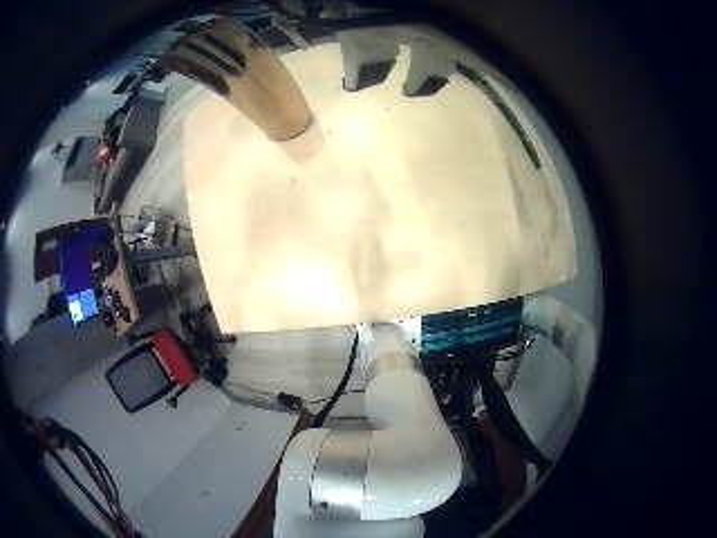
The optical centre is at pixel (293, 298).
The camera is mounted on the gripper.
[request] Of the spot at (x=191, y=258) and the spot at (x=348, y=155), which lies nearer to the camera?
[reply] The spot at (x=348, y=155)
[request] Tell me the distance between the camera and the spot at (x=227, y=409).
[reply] 1.60 metres
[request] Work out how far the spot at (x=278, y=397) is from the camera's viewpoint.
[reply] 1.45 metres
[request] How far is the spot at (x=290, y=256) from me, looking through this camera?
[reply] 0.32 metres
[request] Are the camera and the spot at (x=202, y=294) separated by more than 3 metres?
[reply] No
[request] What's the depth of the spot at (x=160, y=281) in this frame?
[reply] 1.63 metres
